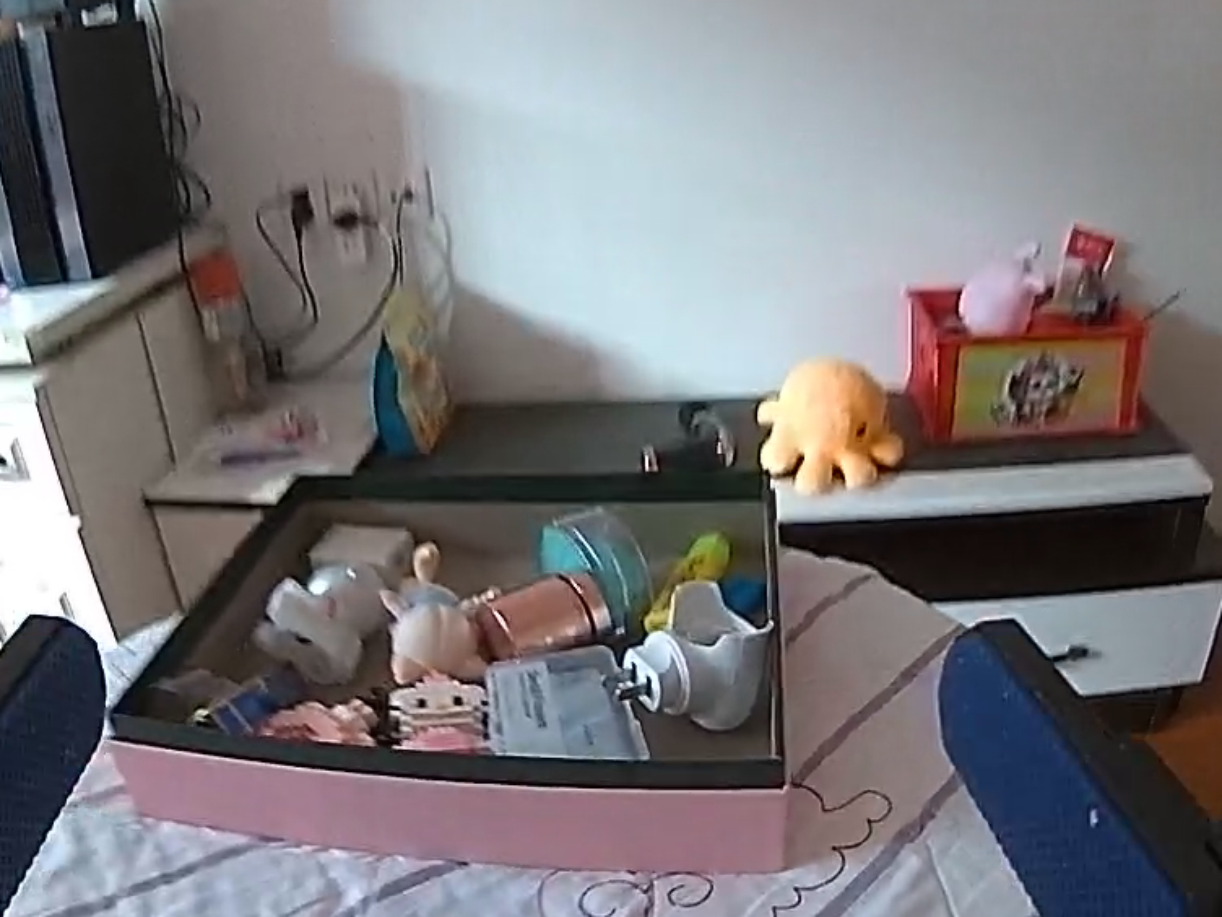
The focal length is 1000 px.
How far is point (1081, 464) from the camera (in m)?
1.19
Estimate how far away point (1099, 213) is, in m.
1.36
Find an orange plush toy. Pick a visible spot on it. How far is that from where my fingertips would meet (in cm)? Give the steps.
Where the fingertips would meet: pixel (522, 621), depth ≈ 12.9 cm
Orange plush toy: pixel (826, 423), depth ≈ 124.8 cm
Ahead = object depth − fingertip depth = 124.8 − 12.9 = 111.9 cm
Right of the fingertips ≈ 40.1 cm
Down from the fingertips ≈ 6.4 cm
Straight-line distance = √(ahead² + right² + down²) = √(111.9² + 40.1² + 6.4²) = 119.0 cm
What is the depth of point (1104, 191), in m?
1.35
